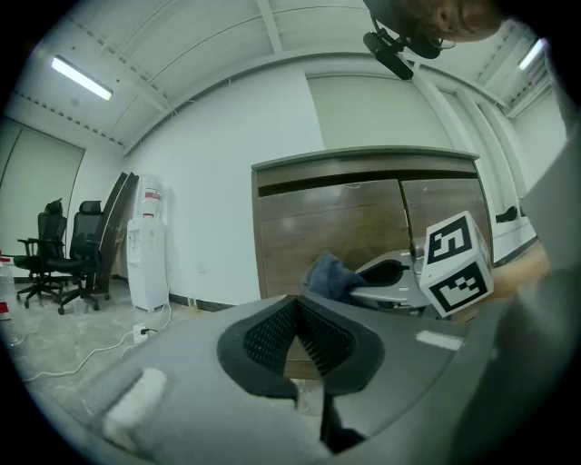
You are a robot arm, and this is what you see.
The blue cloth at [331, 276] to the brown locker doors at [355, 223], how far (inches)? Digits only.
6.1
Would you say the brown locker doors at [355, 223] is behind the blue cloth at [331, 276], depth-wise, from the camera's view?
yes
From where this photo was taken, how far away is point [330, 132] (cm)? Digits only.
107.2
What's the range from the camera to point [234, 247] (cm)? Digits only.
92.5
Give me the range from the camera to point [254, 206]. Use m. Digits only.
0.336
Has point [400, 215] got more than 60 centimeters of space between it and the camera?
no
